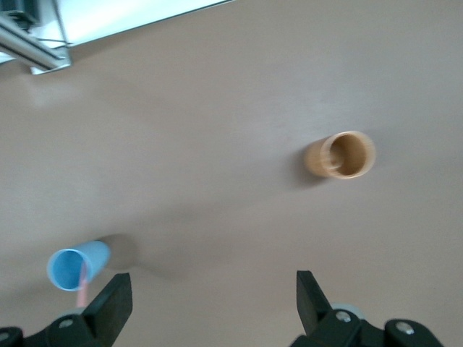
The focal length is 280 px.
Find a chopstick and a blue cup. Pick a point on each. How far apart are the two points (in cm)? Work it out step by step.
Chopstick: at (83, 284), depth ≈ 50.4 cm
Blue cup: at (76, 266), depth ≈ 56.0 cm
Offset across the image ≈ 4.7 cm
Depth offset = 56.0 − 50.4 = 5.6 cm
Total distance = √(offset across the image² + depth offset²) = √(4.7² + 5.6²) = 7.3 cm
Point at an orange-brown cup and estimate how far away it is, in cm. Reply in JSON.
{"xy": [342, 155], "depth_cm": 56.8}
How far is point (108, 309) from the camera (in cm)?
12.0
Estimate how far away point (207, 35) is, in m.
0.575
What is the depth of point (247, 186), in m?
0.592
